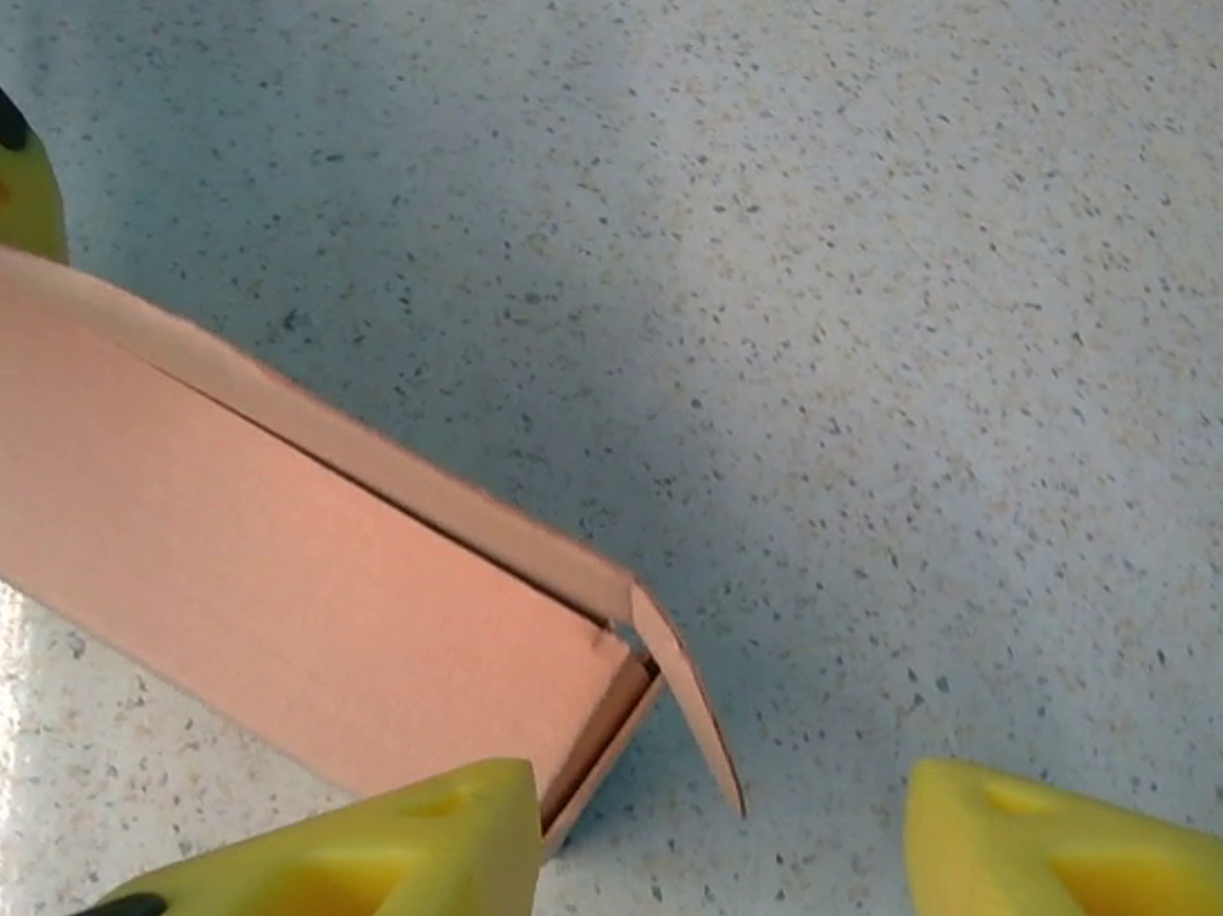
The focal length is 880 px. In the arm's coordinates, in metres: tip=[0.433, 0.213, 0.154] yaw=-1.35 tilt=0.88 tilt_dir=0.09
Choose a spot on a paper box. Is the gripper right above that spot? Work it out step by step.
Paper box: at (279, 580)
Where the gripper would land: (628, 837)
Gap right in the picture ≈ -0.061 m
Gap up in the picture ≈ 0.033 m
Picture right, in the arm's axes = (cos(yaw), sin(yaw)) = (cos(-1.35), sin(-1.35)) = (0.219, -0.976)
Picture up, in the arm's axes = (-sin(yaw), cos(yaw)) = (0.976, 0.219)
Move = gap right × picture right + gap up × picture up = -0.061 × (0.219, -0.976) + 0.033 × (0.976, 0.219) = (0.019, 0.067) m
New position = tip + move = (0.433, 0.213) + (0.019, 0.067) = (0.452, 0.280) m
Length of the move = √(0.019² + 0.067²) = 0.070 m
Lined up (within 0.02 m)? 0.070 ≥ 0.02, so no
